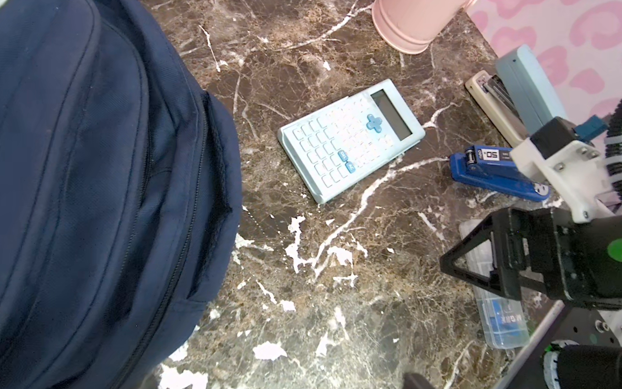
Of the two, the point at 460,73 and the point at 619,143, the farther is the point at 460,73.
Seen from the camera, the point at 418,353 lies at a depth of 29.5 cm.
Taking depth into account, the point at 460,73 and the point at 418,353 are 36.0 cm apart.
